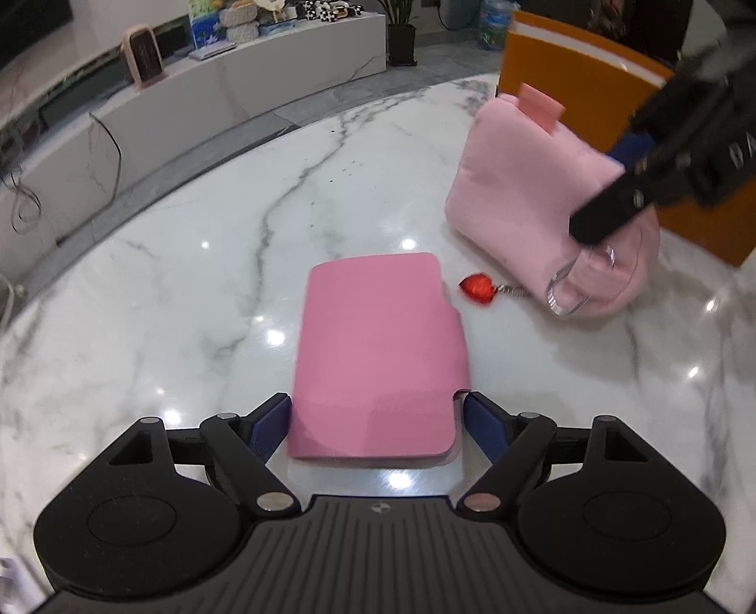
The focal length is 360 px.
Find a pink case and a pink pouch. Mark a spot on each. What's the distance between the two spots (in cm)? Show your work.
Pink case: at (382, 361), depth: about 14.9 cm
Pink pouch: at (526, 173), depth: about 14.7 cm
Gap in the image plane: about 11.0 cm
Depth gap = 14.9 - 14.7 = 0.2 cm
Straight-line distance = sqrt(gap in the image plane^2 + depth gap^2) = sqrt(11.0^2 + 0.2^2) = 11.0 cm
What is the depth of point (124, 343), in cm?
18.4
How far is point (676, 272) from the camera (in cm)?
21.0
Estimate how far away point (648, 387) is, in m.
0.164
